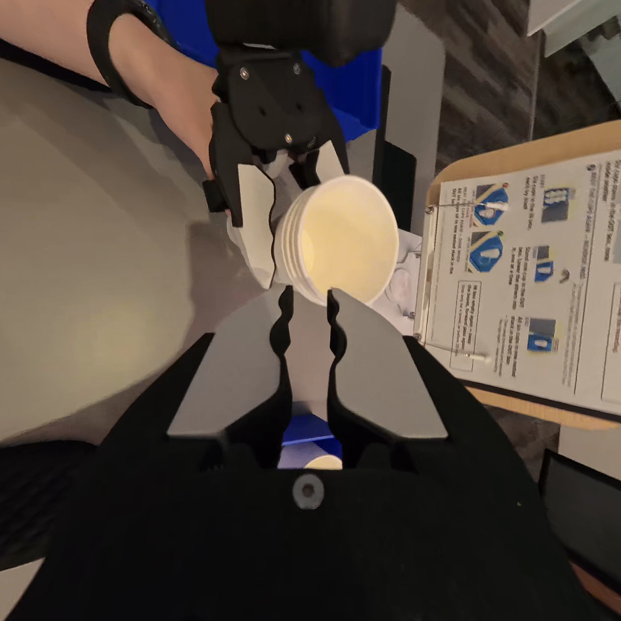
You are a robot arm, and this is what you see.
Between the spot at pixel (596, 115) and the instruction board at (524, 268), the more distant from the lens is the spot at pixel (596, 115).
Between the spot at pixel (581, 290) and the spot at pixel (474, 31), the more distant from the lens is the spot at pixel (474, 31).
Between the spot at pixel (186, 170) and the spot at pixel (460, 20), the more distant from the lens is the spot at pixel (460, 20).
